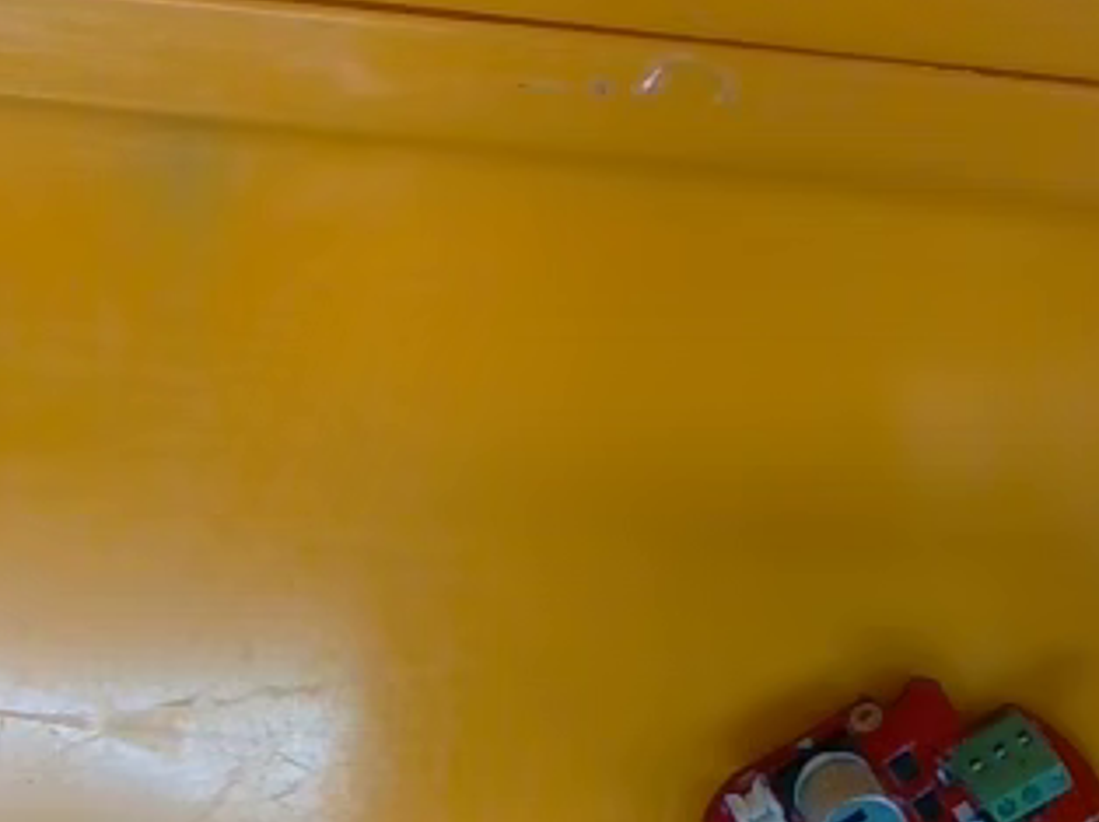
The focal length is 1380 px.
Prompt: Looking at the picture, what's the actual width of the green terminal block (cm)? Digits only.
Response: 1.7

Prompt: I want to know how far the green terminal block is from the camera. (in cm) Digits only.
Response: 24.9

